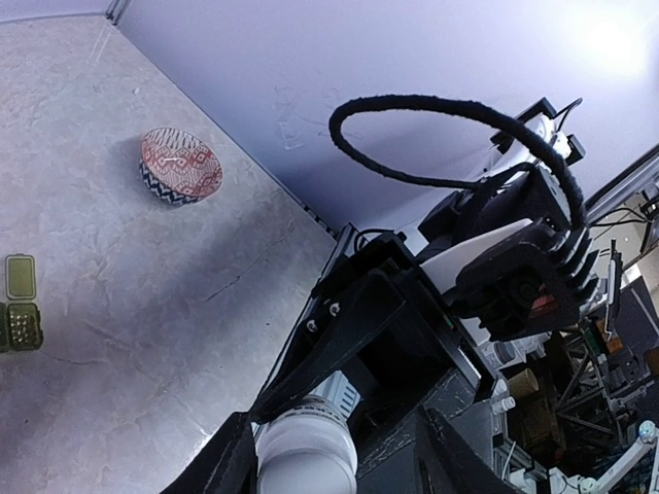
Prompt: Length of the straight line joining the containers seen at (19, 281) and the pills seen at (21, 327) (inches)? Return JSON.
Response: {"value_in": 1.6}

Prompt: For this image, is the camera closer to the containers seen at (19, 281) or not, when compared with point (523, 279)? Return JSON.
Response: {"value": false}

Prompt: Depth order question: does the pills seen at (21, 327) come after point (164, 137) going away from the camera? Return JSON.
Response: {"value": false}

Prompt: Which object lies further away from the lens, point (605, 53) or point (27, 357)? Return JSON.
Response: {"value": "point (605, 53)"}

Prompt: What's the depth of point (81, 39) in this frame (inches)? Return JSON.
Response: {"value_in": 18.6}

